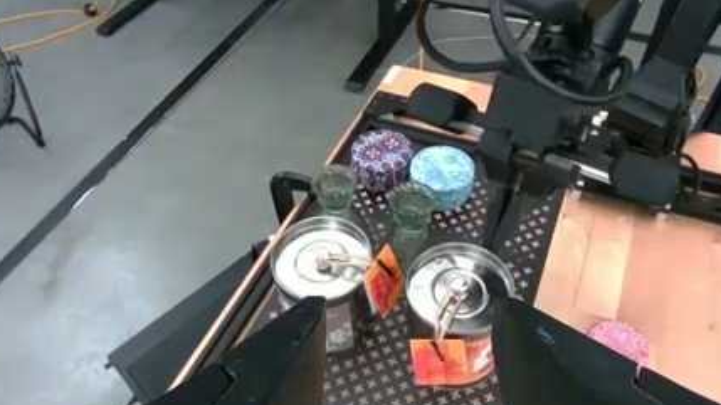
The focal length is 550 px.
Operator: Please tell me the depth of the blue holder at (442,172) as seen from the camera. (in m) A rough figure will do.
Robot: 0.53
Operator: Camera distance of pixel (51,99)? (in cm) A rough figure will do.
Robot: 234
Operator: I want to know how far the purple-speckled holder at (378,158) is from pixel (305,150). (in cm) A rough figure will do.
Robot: 155
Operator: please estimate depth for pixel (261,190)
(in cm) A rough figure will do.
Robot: 192
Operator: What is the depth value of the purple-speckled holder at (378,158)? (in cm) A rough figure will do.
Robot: 54
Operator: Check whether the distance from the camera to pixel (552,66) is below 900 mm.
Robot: Yes.
